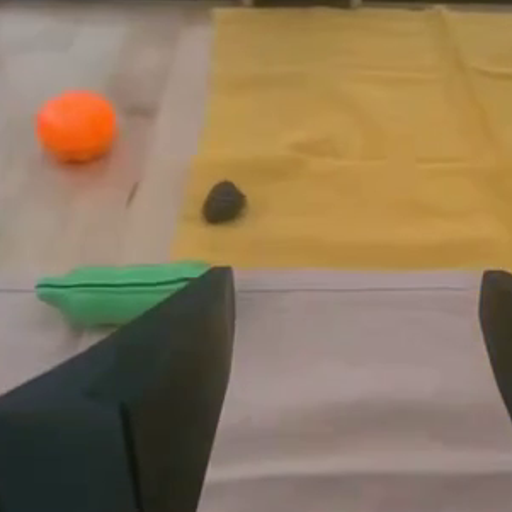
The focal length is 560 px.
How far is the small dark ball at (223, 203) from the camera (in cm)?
34.4
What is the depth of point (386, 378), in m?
0.272
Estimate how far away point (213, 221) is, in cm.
34.2
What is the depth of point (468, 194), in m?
0.367
